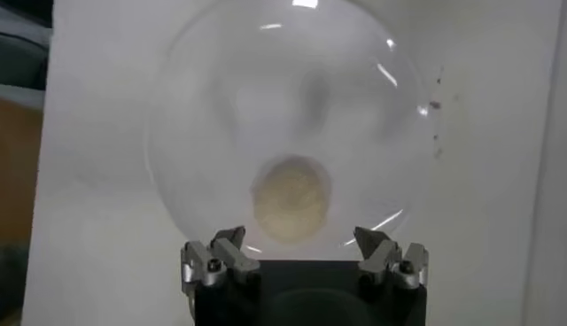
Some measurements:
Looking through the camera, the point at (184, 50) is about 301mm away.
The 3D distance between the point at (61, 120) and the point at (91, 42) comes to 91mm.
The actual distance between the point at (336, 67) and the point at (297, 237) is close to 196mm.
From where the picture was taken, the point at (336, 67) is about 325mm away.
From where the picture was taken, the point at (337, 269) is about 157mm away.
